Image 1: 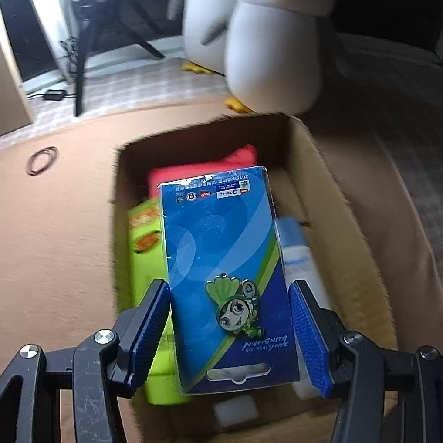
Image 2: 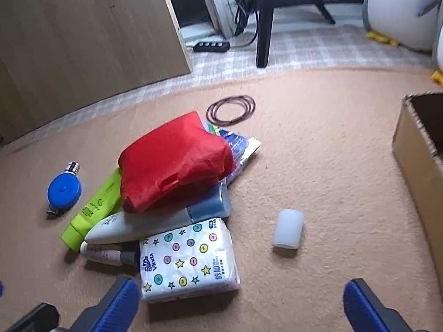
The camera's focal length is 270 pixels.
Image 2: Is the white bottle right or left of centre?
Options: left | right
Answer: left
